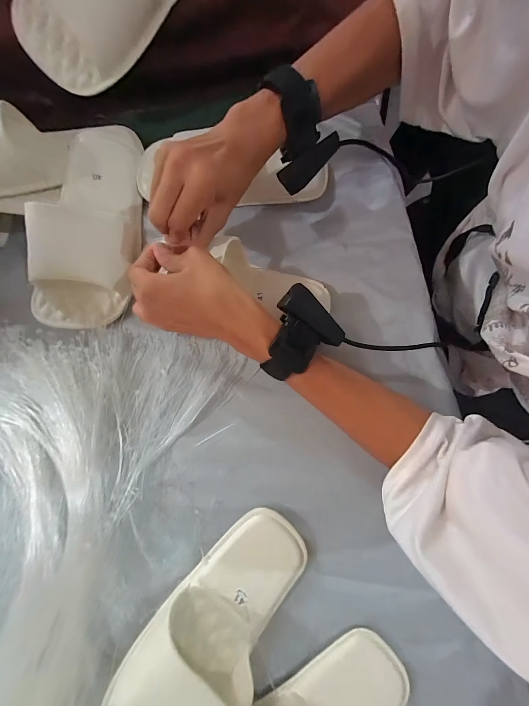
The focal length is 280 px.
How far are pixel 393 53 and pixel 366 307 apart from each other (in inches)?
9.09

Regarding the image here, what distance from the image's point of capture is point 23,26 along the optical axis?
0.993 feet

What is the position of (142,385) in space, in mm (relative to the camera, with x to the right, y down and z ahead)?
(-137, 36, 311)

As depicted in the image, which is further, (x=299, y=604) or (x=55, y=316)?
(x=55, y=316)

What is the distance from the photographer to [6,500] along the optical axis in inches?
11.72

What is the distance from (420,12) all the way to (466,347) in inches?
15.49

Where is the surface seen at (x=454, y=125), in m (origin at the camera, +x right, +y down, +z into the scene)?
(0.211, -0.251, 0.307)

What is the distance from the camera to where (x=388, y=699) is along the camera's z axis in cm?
24.9

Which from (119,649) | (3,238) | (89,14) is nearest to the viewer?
(119,649)

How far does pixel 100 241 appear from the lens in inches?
12.80

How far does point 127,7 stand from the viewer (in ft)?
0.95

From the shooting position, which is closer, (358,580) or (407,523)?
(407,523)

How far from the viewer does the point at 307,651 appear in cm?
26.5

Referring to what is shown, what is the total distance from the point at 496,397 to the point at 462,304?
0.18 m

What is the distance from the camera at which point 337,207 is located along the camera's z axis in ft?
1.14

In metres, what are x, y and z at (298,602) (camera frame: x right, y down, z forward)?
(0.034, 0.246, 0.273)

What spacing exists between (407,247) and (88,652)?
0.53 metres

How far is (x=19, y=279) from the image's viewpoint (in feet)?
1.20

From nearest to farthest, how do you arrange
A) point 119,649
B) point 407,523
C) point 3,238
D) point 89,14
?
point 407,523 → point 119,649 → point 89,14 → point 3,238

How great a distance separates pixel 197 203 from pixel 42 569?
0.38 meters

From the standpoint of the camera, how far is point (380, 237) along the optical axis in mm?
343

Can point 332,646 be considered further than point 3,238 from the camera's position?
No

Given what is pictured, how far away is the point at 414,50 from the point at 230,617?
0.56 m
